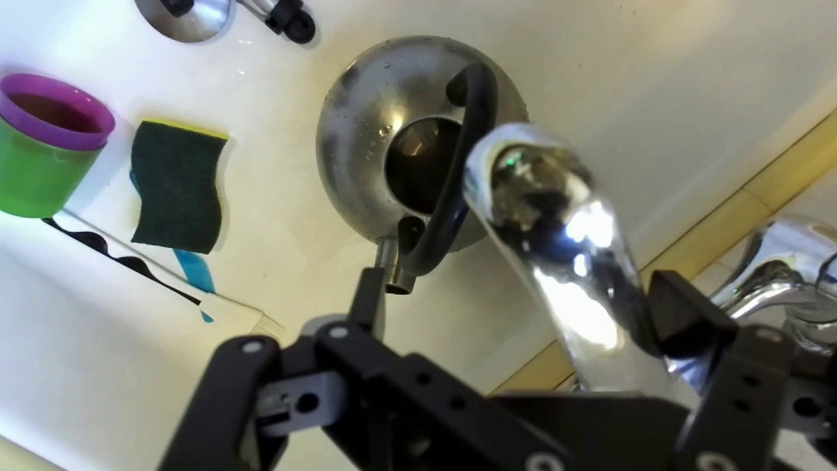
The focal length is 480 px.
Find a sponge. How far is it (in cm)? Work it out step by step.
Position in the image: (176, 186)
Endpoints: (176, 249), (182, 127)
Span in pixels = sqrt((182 - 176)^2 + (249 - 127)^2) = 122 px
True span ≈ 11.5 cm
Distance from the camera = focal length * true span / span in pixels = 480 * 11.5 / 122 = 45.2 cm
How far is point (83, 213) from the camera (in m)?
0.459
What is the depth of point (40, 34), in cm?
39.9
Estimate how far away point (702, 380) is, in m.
0.127
